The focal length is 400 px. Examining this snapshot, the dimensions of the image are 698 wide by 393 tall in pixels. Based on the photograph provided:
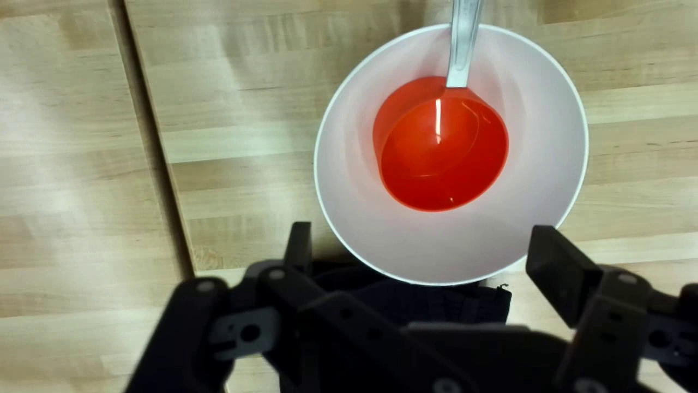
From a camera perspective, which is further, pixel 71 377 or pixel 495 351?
pixel 71 377

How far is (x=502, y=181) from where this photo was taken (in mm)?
323

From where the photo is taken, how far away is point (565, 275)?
134 millimetres

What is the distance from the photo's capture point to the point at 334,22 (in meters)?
0.30

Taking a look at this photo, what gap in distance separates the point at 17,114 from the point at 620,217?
51.7 centimetres

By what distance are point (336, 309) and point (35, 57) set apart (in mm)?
349

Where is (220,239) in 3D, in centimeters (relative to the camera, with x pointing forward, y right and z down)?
(36.5, -11.9, 3.8)

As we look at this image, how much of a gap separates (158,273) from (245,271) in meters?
0.08

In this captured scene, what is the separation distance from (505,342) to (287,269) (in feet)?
0.20

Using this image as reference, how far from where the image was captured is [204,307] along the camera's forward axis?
3.87 inches

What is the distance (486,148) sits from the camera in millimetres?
296

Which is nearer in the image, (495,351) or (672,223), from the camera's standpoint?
(495,351)

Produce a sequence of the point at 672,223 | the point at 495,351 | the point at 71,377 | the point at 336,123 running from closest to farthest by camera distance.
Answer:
the point at 495,351 → the point at 336,123 → the point at 672,223 → the point at 71,377

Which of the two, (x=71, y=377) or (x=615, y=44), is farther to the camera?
(x=71, y=377)

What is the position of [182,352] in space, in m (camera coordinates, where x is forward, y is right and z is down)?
(0.084, -0.035, 0.033)

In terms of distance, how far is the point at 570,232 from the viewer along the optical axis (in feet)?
1.19

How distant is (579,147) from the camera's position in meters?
0.26

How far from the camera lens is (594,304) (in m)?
0.10

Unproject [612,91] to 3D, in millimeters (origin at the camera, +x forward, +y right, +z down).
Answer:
(318, 208, -84)

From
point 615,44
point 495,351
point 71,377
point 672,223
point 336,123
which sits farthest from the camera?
point 71,377

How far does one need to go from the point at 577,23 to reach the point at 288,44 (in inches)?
8.59

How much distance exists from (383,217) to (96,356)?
0.33m

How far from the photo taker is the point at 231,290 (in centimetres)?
11.2
